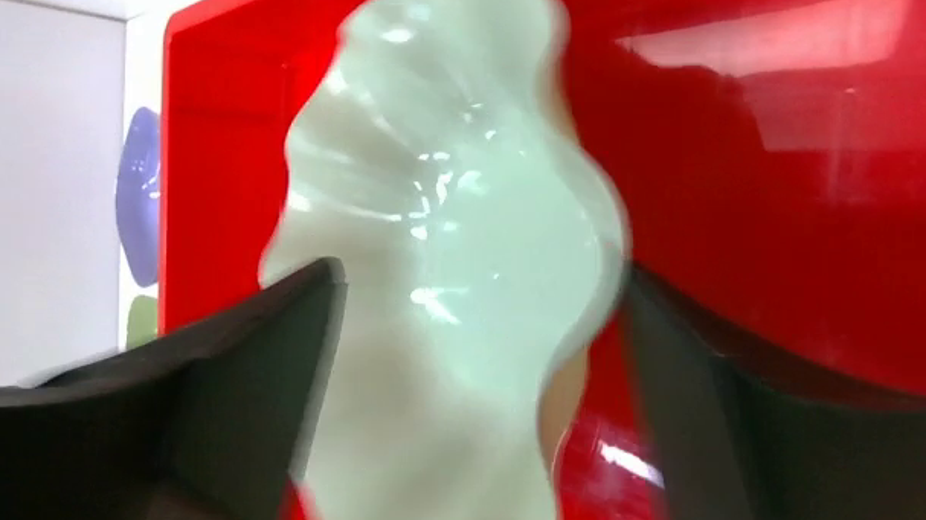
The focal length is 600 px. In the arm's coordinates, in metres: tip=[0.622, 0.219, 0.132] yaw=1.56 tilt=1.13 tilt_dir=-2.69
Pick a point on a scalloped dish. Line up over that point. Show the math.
Scalloped dish: pixel (403, 444)
Where the gripper would land: (670, 262)
Offset right in the picture ≈ -0.082 m
Offset up in the picture ≈ -0.070 m
Picture right, in the arm's axes = (cos(yaw), sin(yaw)) = (cos(1.56), sin(1.56)) = (0.011, 1.000)
Picture up, in the arm's axes = (-sin(yaw), cos(yaw)) = (-1.000, 0.011)
Move = offset right × picture right + offset up × picture up = -0.082 × (0.011, 1.000) + (-0.070) × (-1.000, 0.011) = (0.069, -0.083) m
Target = tip + move = (0.622, 0.219) + (0.069, -0.083) = (0.691, 0.136) m
Distance to move = √(0.069² + (-0.083)²) = 0.108 m
Lined up before moving (within 0.02 m)? 0.108 ≥ 0.02, so no
